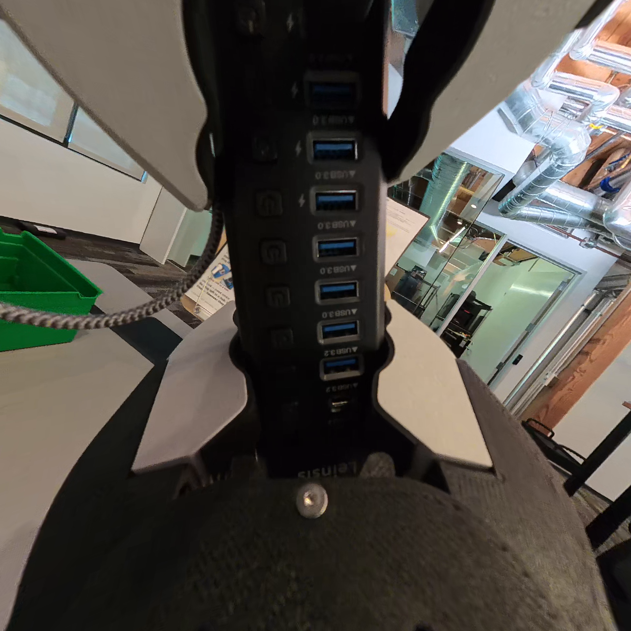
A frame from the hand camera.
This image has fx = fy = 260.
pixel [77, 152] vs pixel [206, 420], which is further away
pixel [77, 152]
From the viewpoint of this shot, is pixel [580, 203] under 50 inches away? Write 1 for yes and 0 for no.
0
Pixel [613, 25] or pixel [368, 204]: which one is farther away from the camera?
pixel [613, 25]
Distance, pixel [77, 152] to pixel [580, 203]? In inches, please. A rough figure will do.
184
